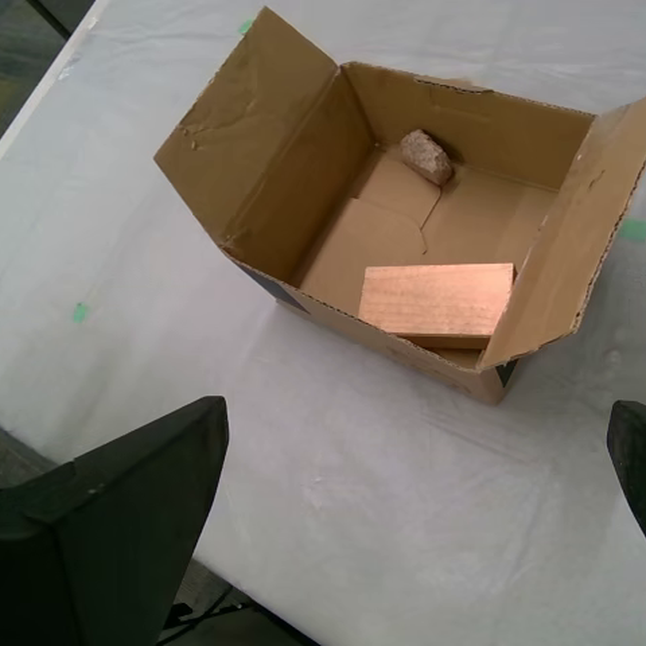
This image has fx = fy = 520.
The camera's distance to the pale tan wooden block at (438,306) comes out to 16.4 inches.
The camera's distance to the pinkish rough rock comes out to 19.0 inches.
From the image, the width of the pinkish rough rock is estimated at 1.2 inches.
